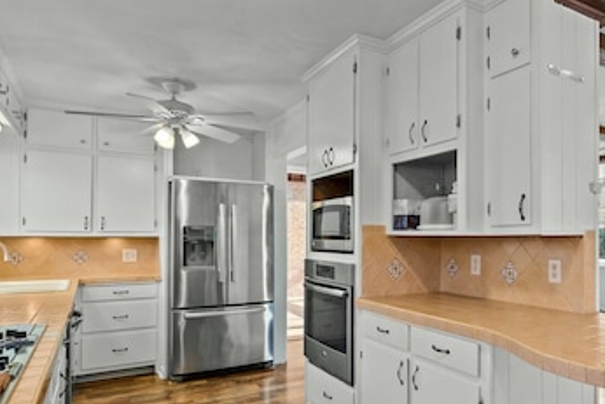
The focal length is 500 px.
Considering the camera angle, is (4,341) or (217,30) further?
(217,30)

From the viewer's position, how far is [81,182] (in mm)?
4846

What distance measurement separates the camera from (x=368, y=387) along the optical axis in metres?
2.66

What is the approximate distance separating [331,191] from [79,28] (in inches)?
66.3

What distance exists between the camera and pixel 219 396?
4.02 metres

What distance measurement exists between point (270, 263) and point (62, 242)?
1.90 metres

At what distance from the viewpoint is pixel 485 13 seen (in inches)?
93.2

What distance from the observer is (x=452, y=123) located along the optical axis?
241 cm

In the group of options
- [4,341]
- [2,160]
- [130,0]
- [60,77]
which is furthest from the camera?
[2,160]

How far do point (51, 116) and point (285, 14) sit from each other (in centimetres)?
287

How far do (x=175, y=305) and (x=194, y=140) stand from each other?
1.49 meters

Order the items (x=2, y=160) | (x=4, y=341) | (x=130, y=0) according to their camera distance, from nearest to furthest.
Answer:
(x=4, y=341)
(x=130, y=0)
(x=2, y=160)

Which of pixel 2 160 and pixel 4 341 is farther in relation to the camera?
pixel 2 160

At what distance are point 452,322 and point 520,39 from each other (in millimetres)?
1285

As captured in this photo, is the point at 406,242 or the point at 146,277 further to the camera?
the point at 146,277

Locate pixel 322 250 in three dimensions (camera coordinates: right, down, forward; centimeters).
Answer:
(15, 33, 334)

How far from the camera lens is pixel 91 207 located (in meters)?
4.86

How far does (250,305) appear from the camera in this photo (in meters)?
4.70

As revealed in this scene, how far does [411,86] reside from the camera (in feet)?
9.04

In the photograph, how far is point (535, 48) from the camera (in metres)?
2.06

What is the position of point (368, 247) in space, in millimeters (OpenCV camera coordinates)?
(397, 269, 2895)

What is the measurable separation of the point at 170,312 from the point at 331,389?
1974 millimetres

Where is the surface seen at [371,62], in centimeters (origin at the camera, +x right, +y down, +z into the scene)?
(43, -81, 300)
